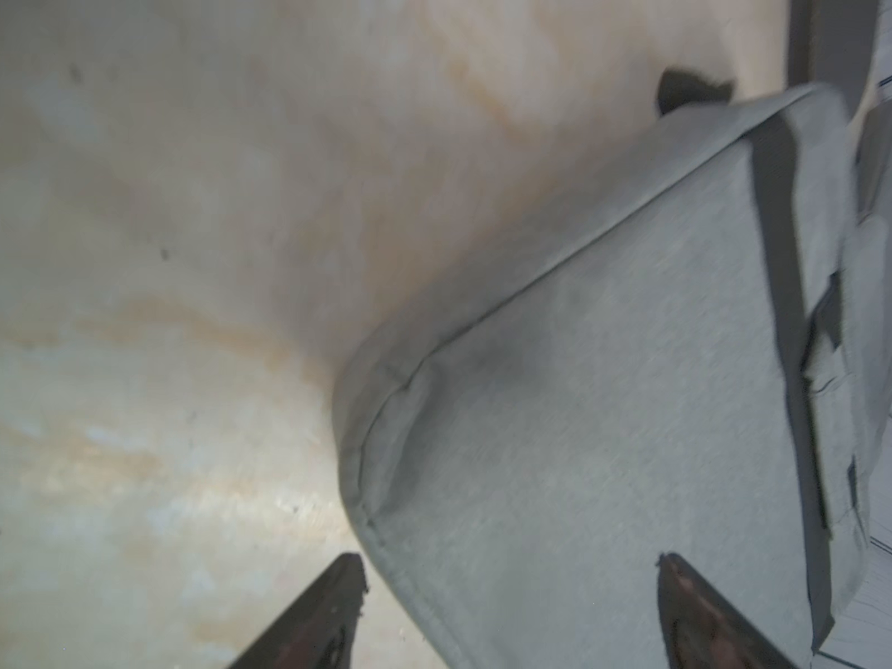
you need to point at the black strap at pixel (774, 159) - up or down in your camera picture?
Up.
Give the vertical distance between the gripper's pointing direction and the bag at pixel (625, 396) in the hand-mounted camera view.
0.007 metres up.
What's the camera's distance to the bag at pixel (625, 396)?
Approx. 0.143 metres.
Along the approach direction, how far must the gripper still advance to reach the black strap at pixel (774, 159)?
Approx. 0.114 metres.
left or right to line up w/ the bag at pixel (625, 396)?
Right.
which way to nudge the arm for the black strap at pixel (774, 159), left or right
Right.
